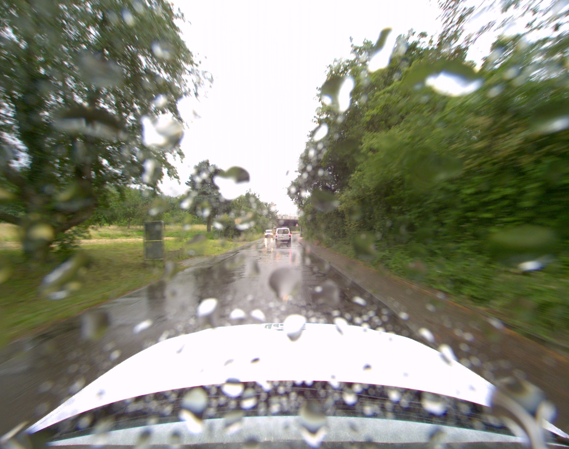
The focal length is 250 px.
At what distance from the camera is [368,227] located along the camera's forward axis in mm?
11181

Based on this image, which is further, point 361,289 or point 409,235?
point 409,235

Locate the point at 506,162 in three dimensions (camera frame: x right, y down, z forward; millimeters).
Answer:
(3697, -1025, 4234)

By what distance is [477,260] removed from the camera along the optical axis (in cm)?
492

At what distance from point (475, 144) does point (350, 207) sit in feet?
27.0

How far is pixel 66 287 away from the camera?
21.9 feet

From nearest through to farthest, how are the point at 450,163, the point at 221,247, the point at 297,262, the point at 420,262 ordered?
1. the point at 450,163
2. the point at 420,262
3. the point at 297,262
4. the point at 221,247

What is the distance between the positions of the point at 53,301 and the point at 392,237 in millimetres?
9778

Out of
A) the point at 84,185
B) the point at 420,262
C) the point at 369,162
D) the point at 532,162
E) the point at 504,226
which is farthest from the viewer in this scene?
the point at 84,185

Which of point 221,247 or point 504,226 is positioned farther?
point 221,247

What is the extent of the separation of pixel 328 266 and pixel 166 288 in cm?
703

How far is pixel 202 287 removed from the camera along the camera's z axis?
6982 mm

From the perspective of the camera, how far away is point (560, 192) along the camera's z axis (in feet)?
12.2

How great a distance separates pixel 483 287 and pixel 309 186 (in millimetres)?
18383

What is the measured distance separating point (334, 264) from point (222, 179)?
36.6 m

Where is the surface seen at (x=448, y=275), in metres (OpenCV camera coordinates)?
(3.38, 1.03, 5.19)

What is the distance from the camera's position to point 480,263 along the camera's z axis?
4548 mm

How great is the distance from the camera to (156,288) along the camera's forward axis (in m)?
10.6

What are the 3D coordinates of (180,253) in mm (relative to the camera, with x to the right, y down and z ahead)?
(-6205, 1740, 14792)

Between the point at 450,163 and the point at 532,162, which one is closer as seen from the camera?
the point at 532,162

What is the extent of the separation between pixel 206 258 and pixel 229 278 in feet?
24.5

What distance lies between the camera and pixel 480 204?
15.9ft

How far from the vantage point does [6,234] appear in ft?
72.0
